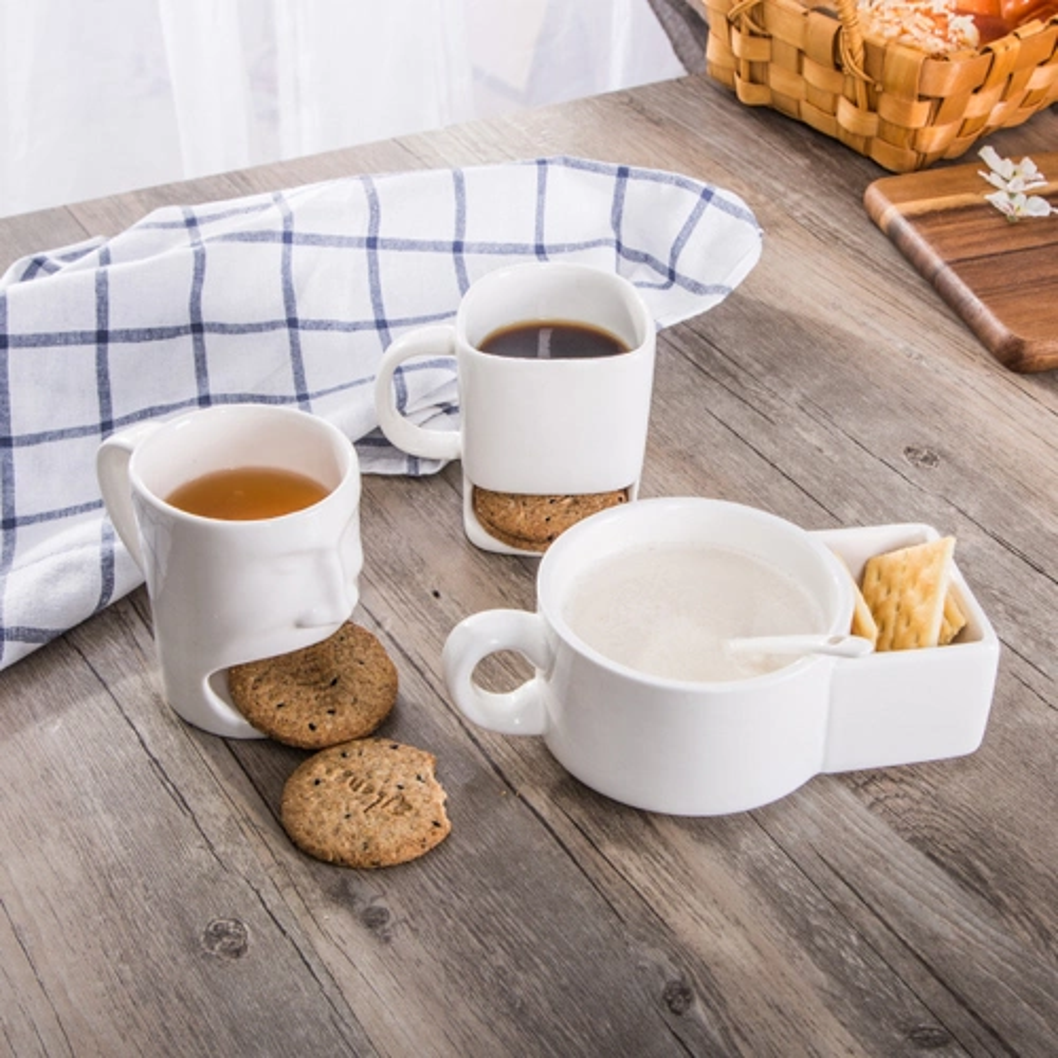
Input: please estimate depth for the mug with amber tea located at [233, 540]
Measure in centimeters.
Output: 77 cm
Input: Which is the far one, the point at [881, 428] or the white ceramic spoon?
Output: the point at [881, 428]
Input: Okay, the point at [195, 254] versus the mug with biscuit holder located at [728, 714]: which one's closer to the camera?
Output: the mug with biscuit holder located at [728, 714]
Input: What's the depth to the point at [949, 803] in centimeters?
Output: 81 cm
Input: How far back from the lens is the square cracker located at [908, 593] in centimeters?
Output: 80 cm
Input: Camera-to-point at [37, 506] range in centimeters?
Output: 96 cm
